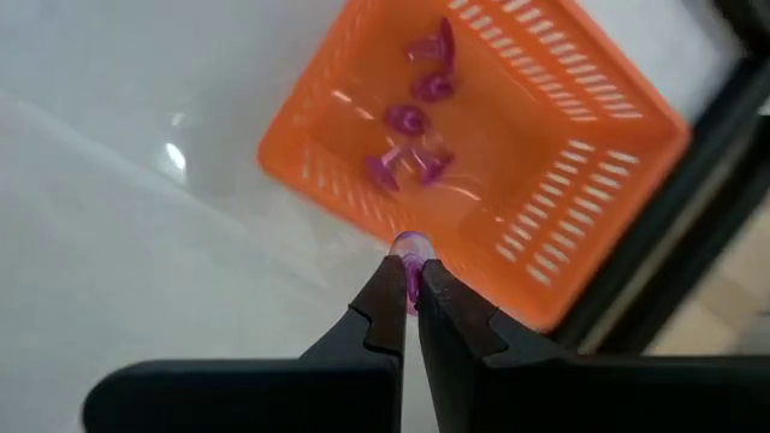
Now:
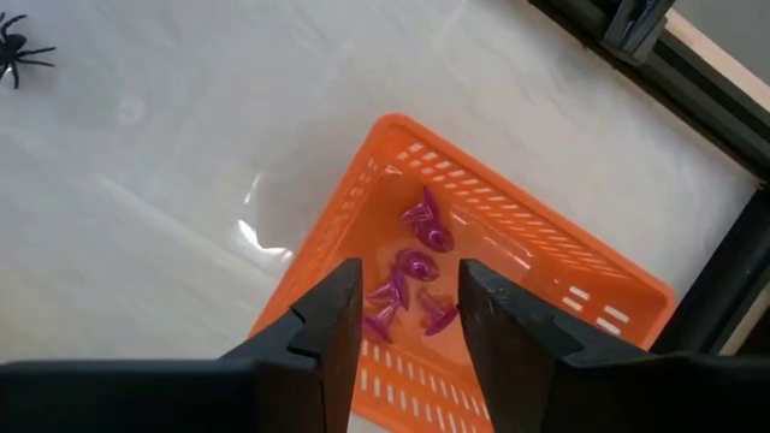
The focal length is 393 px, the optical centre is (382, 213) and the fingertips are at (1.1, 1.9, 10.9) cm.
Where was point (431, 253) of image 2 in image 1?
[426, 106]
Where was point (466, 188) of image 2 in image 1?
[500, 17]
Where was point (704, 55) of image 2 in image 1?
out of view
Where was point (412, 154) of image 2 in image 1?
out of view
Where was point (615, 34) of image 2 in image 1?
out of view
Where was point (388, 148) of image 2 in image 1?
out of view
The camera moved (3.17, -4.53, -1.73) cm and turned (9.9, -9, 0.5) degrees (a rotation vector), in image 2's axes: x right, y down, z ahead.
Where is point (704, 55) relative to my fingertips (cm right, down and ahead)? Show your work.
In image 1: out of view, so can't triangulate
Depth ≈ 20.1 cm
Right of the camera ≈ 16.7 cm
Down from the camera ≈ -8.2 cm
From the fingertips = (right, down, depth) − fingertips = (16.7, -8.2, 20.1) − (1.1, 1.9, 10.9) = (15.6, -10.1, 9.2) cm
Would the fingertips close on that exact spot? no
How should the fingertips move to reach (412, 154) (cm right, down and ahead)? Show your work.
In image 1: out of view, so can't triangulate
Depth ≈ 17.6 cm
Right of the camera = (x − centre x) × depth ÷ focal length = (412 − 382) × 17.6 ÷ 393 = 1.3 cm
Down from the camera = (y − centre y) × depth ÷ focal length = (154 − 213) × 17.6 ÷ 393 = -2.6 cm
From the fingertips = (right, down, depth) − fingertips = (1.3, -2.6, 17.6) − (1.1, 1.9, 10.9) = (0.2, -4.5, 6.7) cm
Would the fingertips close on that exact spot? no
